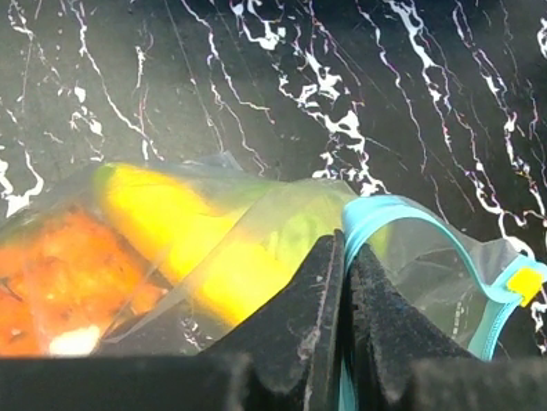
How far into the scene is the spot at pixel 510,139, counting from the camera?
19.4 inches
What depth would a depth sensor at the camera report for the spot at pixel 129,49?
15.2 inches
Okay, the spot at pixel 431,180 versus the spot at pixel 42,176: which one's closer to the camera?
the spot at pixel 42,176
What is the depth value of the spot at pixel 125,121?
14.8 inches
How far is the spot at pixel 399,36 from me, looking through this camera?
18.5 inches
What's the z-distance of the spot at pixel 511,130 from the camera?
19.6 inches
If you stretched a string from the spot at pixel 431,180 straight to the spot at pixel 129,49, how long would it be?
9.3 inches
